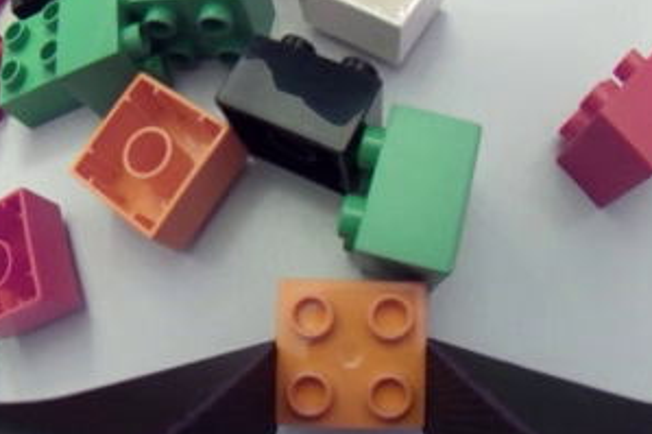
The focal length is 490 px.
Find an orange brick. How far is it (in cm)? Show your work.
Pixel: (352, 350)
Endpoints: (351, 280), (351, 428)
Span in pixels = 428 − 280 = 148 px
Real span ≈ 3.1 cm
Distance from the camera = focal length × real span ÷ span in pixels = 490 × 3.1 ÷ 148 = 10.3 cm
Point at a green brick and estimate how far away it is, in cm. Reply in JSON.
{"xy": [413, 188], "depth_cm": 9.4}
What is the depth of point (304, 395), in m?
0.097
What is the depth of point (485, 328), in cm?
11.7
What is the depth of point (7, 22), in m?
0.153
